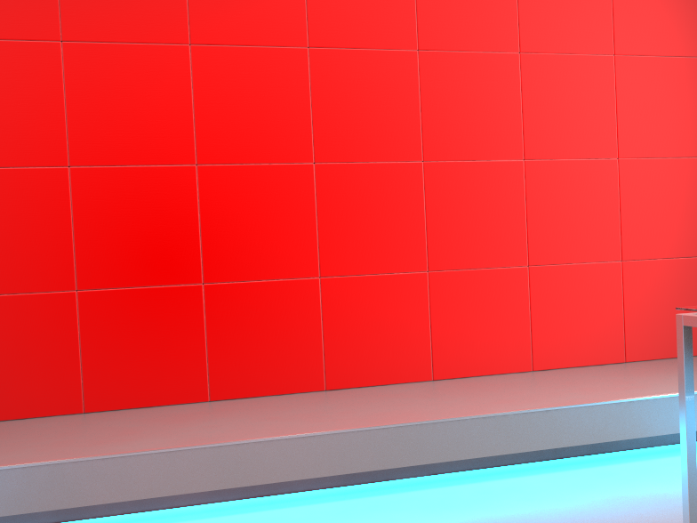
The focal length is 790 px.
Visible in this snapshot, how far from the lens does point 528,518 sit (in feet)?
7.89

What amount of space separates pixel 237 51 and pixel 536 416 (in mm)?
1938

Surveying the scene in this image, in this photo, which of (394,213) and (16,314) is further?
(394,213)

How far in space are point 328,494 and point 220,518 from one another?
40 centimetres

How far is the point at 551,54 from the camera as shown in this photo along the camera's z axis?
371 cm

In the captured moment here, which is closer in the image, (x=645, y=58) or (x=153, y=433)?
(x=153, y=433)

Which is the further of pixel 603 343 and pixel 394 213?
pixel 603 343

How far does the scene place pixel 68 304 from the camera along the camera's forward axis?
3.24 meters

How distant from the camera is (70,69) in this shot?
10.6 feet

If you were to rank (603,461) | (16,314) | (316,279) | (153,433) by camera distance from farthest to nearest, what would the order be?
(316,279) → (16,314) → (603,461) → (153,433)

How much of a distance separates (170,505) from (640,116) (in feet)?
9.15

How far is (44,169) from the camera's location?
322 cm

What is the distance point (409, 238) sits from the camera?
356 centimetres

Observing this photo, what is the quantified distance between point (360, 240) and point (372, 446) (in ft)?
3.58

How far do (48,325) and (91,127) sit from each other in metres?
0.81

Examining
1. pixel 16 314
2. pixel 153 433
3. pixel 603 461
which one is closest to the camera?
pixel 153 433

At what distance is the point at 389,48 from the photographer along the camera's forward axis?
11.6 ft

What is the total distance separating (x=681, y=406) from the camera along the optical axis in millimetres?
1753

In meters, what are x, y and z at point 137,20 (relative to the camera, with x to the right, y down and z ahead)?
(-0.86, -0.99, 3.30)

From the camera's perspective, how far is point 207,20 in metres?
3.36

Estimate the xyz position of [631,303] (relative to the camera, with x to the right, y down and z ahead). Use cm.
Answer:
(139, 21, 381)

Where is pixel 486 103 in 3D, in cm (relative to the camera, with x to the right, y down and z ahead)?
(64, -73, 364)

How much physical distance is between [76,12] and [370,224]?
4.84ft
